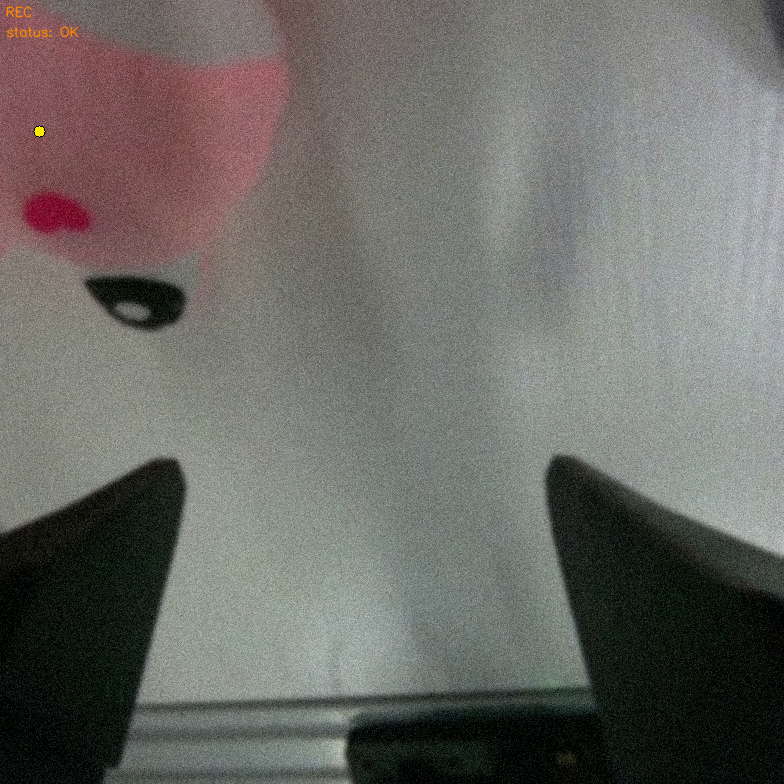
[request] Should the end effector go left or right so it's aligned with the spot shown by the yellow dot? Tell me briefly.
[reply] Left for the spot shown by the yellow dot.
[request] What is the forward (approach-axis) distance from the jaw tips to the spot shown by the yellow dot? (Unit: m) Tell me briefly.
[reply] 0.042 m along the approach axis.
